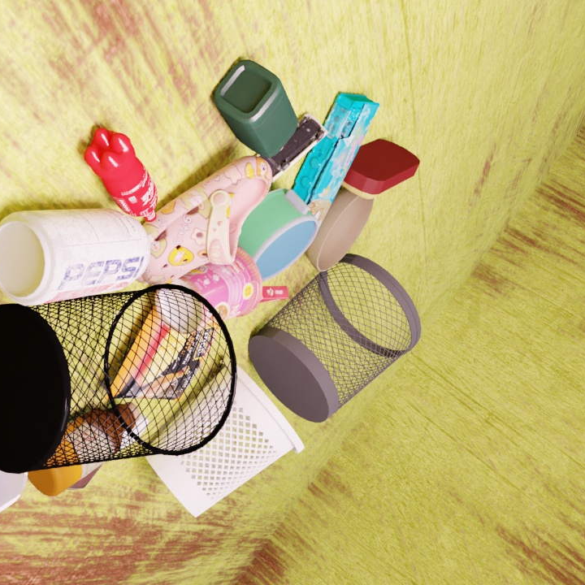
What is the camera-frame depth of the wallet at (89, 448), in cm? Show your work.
Opposite edges: (122, 433), (69, 487)
Actual size across the line of sight ≈ 10.3 cm
Apparent size = √((122 - 69)² + (487 - 433)²) = 76 px
Focal length ≈ 750 px
Distance = focal length · actual size / apparent size = 750 · 10.3 / 76 = 101.6 cm
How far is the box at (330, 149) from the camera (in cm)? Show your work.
Opposite edges: (365, 95), (308, 209)
Actual size across the line of sight ≈ 18.2 cm
Apparent size = √((365 - 308)² + (209 - 95)²) = 127 px
Distance = focal length · actual size / apparent size = 750 · 18.2 / 127 = 107.5 cm
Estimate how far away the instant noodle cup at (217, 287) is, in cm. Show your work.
Opposite edges: (174, 284), (246, 252)
Actual size across the line of sight ≈ 9.5 cm
Apparent size = √((246 - 174)² + (284 - 252)²) = 79 px
Distance = focal length · actual size / apparent size = 750 · 9.5 / 79 = 90.2 cm
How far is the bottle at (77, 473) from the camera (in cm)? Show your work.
Opposite edges: (40, 492), (133, 404)
Actual size across the line of sight ≈ 15.9 cm
Apparent size = √((133 - 40)² + (492 - 404)²) = 128 px
Distance = focal length · actual size / apparent size = 750 · 15.9 / 128 = 93.2 cm
